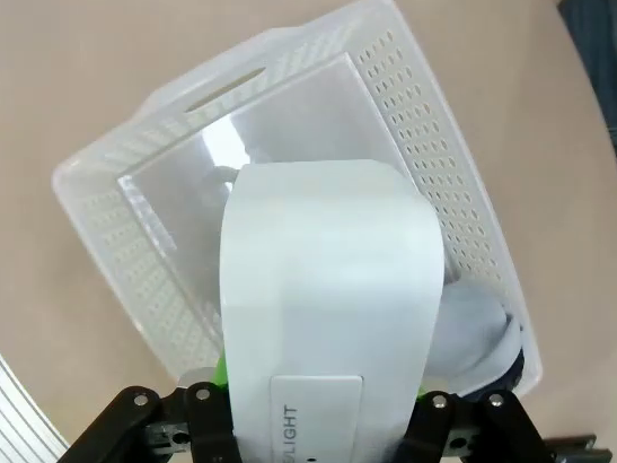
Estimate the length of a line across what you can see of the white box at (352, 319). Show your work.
True span ≈ 4.3 cm
Edges: (222, 324), (437, 316)
Span in pixels = √((437 − 222)² + (324 − 316)²) = 215 px
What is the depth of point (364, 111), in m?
0.286
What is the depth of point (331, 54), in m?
0.269
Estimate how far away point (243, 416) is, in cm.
8.5
